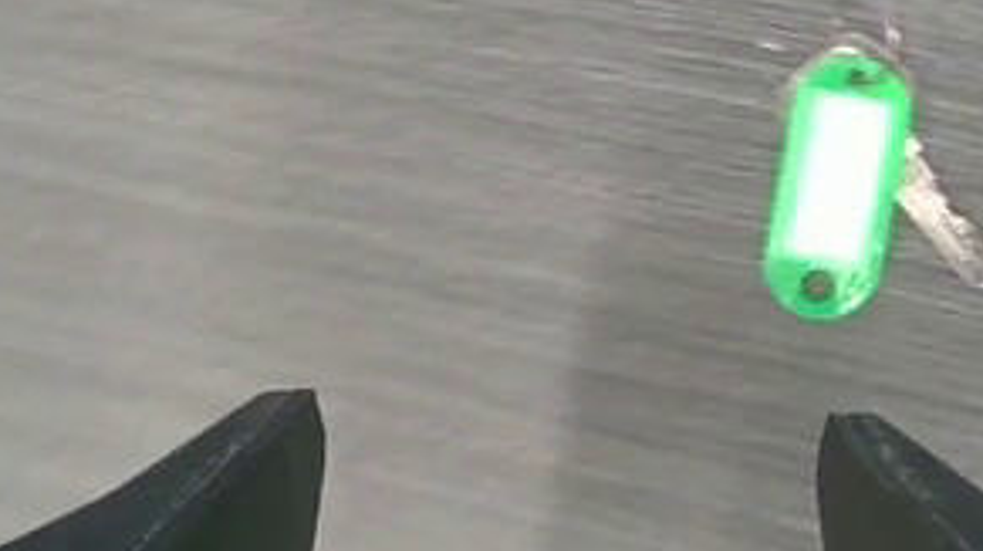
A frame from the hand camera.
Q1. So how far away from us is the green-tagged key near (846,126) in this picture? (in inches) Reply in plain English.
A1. The depth of the green-tagged key near (846,126) is 9.6 in.

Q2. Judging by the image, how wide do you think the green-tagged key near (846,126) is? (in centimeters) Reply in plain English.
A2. The green-tagged key near (846,126) measures 2.2 cm across.

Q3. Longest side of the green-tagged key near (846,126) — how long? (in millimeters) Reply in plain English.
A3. From one end to the other, the green-tagged key near (846,126) is roughly 50 mm.

